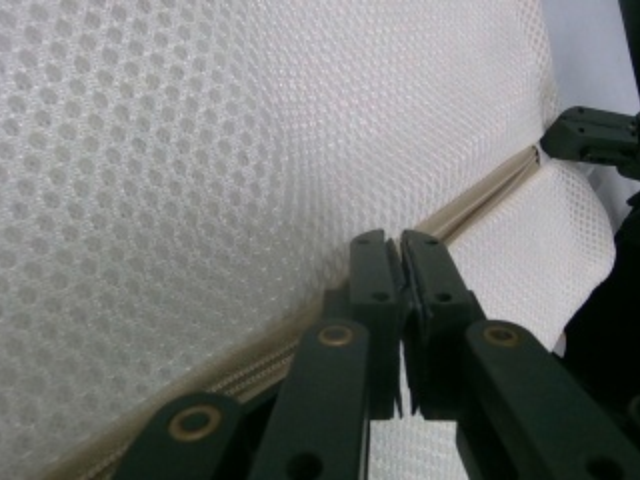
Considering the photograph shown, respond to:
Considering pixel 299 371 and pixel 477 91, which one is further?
pixel 477 91

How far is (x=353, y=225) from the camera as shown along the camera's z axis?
0.427ft

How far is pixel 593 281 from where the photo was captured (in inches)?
8.32

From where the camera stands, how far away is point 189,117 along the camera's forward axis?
100 mm

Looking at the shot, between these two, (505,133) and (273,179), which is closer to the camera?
(273,179)

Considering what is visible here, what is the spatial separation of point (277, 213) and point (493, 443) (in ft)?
0.239

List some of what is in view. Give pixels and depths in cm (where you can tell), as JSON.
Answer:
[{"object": "mesh", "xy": [177, 151]}, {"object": "zipper", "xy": [469, 205], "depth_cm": 17.0}]

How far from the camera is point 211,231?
0.335ft

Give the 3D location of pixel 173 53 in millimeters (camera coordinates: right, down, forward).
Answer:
(-32, -42, 99)

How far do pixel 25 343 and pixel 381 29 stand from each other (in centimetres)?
13.1

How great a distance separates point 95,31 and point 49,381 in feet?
0.222

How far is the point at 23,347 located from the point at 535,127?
21.8cm

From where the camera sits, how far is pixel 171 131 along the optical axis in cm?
9.8

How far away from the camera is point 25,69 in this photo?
0.083 meters

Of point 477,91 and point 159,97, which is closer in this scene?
point 159,97

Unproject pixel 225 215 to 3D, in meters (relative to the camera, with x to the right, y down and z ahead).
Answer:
(-0.022, -0.006, 0.104)

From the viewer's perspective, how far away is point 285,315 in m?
0.097

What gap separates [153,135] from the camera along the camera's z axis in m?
0.095
